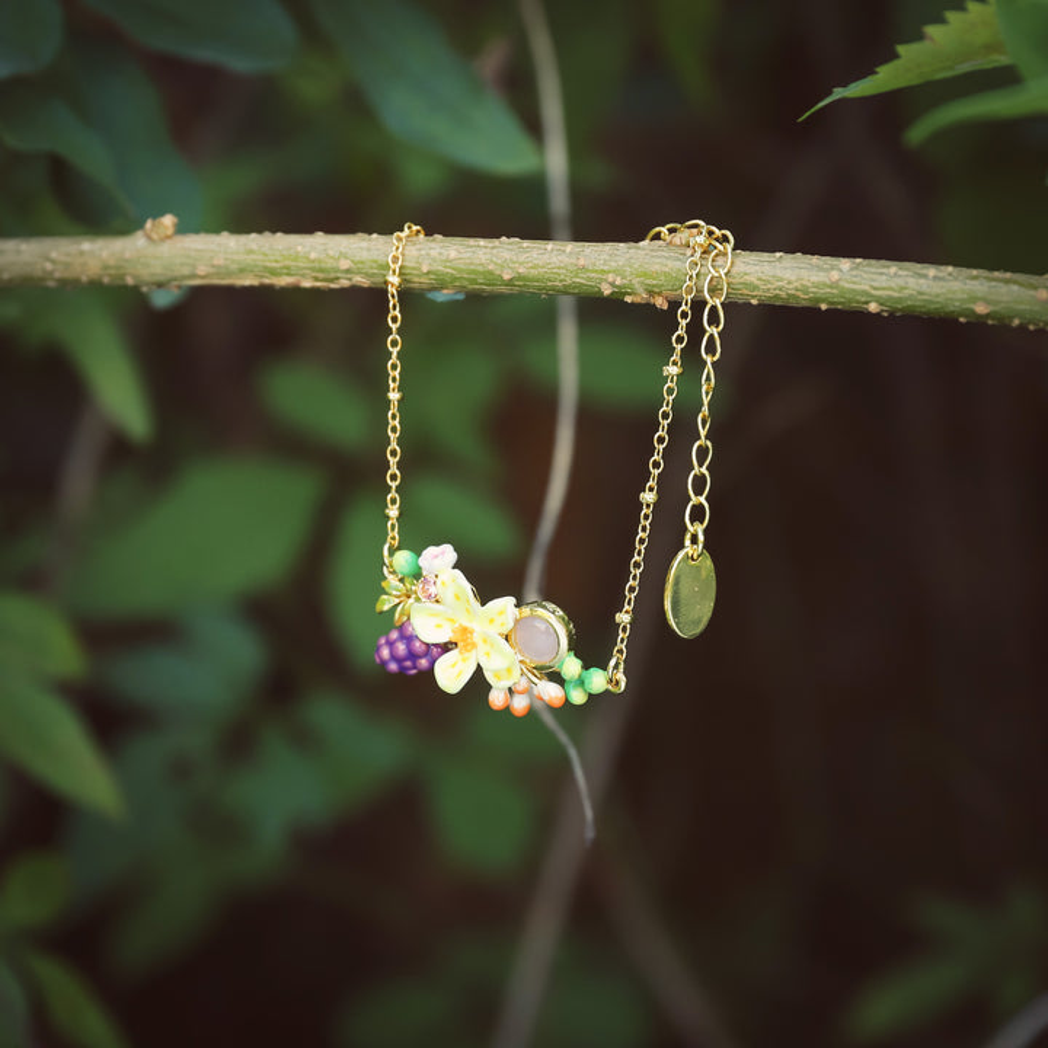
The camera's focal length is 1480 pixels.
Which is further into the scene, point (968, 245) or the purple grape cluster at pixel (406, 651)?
point (968, 245)
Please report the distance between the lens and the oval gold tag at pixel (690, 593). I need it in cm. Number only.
20.2
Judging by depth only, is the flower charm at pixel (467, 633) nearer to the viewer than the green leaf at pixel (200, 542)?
Yes
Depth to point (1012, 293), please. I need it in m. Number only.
0.169
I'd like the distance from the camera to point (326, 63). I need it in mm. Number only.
287
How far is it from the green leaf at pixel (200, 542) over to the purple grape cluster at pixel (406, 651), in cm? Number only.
8.8
